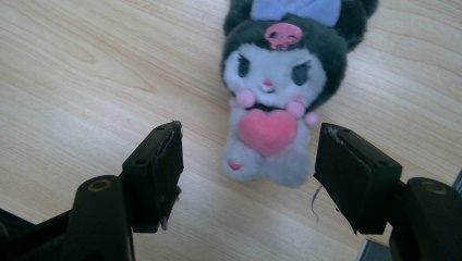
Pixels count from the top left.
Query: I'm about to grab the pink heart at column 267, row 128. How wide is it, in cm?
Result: about 2.6 cm
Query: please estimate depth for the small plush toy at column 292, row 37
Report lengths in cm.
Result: about 12.2 cm
